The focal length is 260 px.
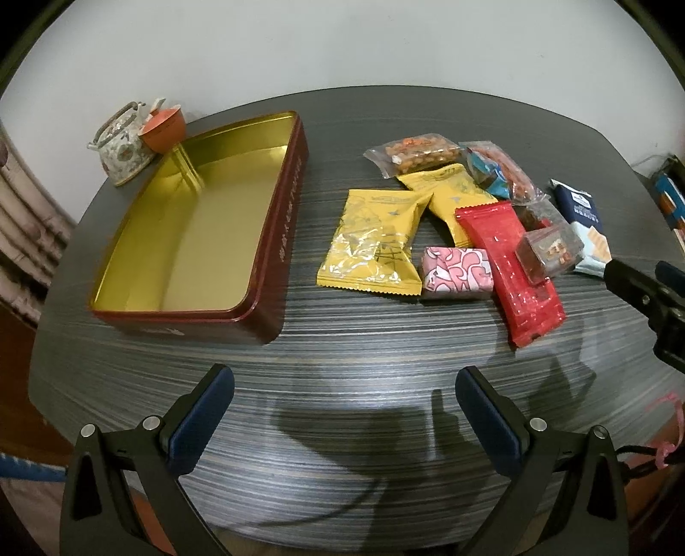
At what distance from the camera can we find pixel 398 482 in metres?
0.12

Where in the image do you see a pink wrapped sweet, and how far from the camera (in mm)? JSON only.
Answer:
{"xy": [456, 270], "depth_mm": 155}

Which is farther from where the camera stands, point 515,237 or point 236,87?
point 236,87

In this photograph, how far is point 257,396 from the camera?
156 mm

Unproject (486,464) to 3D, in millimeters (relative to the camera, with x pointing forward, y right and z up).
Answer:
(119, 90, -110)

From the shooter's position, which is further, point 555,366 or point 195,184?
point 195,184

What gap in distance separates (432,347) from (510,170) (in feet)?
0.64

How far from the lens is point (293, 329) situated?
17.5cm

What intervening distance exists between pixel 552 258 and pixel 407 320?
0.372 feet

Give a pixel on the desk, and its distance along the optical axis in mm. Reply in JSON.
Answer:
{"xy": [343, 355], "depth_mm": 164}

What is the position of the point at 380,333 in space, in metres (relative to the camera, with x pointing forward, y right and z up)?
(0.168, 0.025, -0.029)

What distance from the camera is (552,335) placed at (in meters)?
0.15

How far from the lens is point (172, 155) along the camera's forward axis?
0.816 ft

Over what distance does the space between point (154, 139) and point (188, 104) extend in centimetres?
15.0

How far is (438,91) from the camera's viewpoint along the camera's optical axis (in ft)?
1.14

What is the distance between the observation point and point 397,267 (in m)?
0.17

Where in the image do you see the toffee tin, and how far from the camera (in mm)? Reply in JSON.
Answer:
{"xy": [274, 240], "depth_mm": 161}

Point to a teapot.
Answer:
(122, 148)

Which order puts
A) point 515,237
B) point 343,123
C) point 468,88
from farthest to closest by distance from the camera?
1. point 468,88
2. point 343,123
3. point 515,237

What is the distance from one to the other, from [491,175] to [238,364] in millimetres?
250

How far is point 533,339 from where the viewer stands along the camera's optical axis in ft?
0.47
